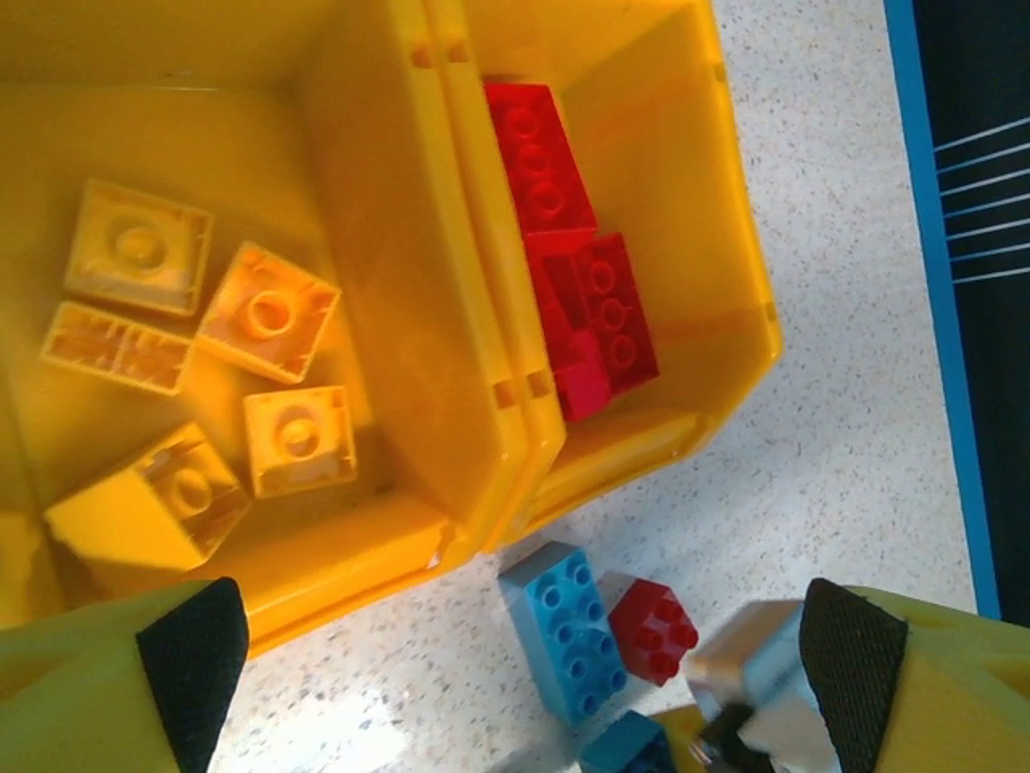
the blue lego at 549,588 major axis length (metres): 0.067
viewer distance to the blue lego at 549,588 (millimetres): 237
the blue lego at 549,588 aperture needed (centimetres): 3.5
